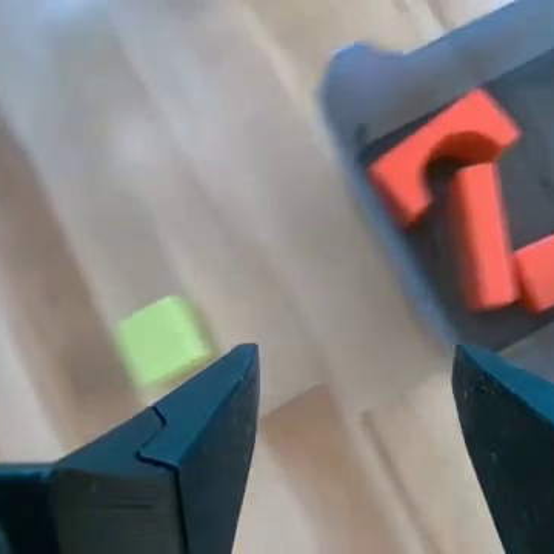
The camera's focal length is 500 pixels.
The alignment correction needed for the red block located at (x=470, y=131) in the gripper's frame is 57mm to the right and 39mm up.
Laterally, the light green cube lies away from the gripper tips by 76mm to the left.
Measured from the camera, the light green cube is 213mm away.
